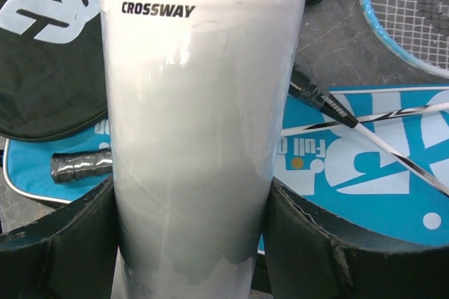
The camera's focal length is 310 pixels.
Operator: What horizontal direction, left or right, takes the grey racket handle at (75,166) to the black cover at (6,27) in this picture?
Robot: Left.
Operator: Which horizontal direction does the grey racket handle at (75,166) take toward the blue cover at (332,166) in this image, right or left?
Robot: Right.
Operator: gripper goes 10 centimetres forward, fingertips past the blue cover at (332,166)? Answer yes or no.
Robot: Yes.
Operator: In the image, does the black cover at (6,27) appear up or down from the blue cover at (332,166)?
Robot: Up.
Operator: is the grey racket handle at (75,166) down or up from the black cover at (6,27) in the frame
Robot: Down.
